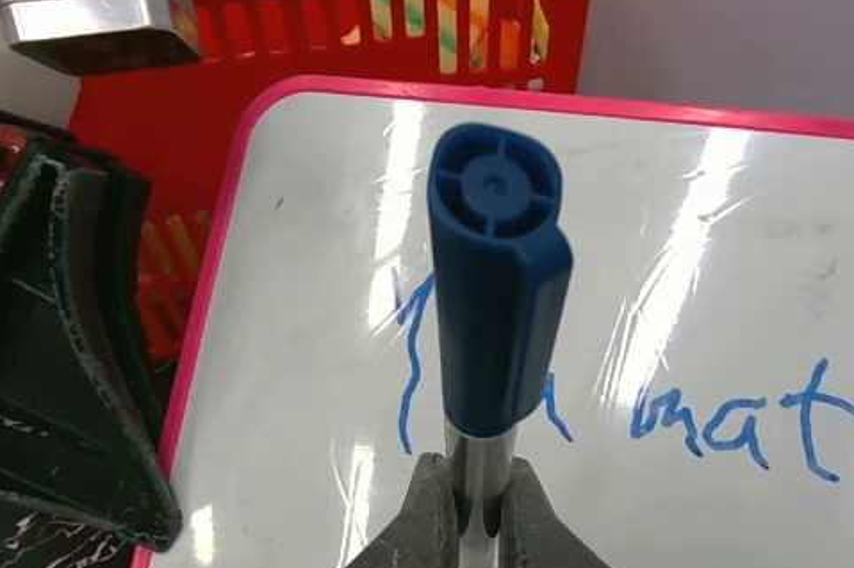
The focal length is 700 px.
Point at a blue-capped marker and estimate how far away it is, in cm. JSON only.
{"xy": [501, 251], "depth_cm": 6.1}
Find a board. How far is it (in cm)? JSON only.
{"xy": [797, 397], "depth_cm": 19.9}
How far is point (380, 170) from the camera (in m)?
0.235
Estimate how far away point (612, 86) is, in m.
0.587
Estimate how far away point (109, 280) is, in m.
0.224
